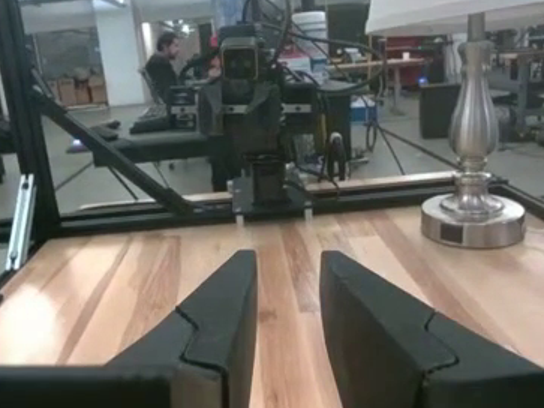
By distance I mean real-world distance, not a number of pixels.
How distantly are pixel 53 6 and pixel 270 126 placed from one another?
4.582m

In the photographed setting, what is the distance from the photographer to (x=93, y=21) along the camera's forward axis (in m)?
4.426

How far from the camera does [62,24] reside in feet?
14.334

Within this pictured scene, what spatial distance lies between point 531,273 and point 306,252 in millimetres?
256

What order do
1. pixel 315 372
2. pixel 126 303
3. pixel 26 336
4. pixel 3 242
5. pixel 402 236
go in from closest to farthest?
pixel 315 372 < pixel 26 336 < pixel 126 303 < pixel 402 236 < pixel 3 242

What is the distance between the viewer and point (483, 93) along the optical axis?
604 mm

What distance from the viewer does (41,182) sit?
0.730 m

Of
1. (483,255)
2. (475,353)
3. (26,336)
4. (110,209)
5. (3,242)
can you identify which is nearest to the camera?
(475,353)

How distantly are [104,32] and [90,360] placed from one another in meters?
4.625

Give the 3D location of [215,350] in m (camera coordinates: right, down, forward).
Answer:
(-0.007, 0.019, 0.063)

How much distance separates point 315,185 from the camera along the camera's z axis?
2.747 feet

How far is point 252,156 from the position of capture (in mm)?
757

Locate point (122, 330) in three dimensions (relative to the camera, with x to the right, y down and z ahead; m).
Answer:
(-0.152, 0.128, 0.490)

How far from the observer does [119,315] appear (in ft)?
1.694

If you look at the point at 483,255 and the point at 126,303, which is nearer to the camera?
the point at 126,303

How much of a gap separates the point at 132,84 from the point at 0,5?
423.8 centimetres

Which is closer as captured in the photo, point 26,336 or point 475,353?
point 475,353

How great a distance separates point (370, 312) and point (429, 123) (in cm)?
492.2

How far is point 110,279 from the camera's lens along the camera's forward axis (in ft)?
1.977

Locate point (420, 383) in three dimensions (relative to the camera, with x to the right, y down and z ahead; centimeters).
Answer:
(1.8, 2.2, 6.2)

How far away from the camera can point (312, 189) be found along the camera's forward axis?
2.703 feet

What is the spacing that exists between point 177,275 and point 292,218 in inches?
9.26

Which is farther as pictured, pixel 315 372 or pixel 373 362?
pixel 315 372
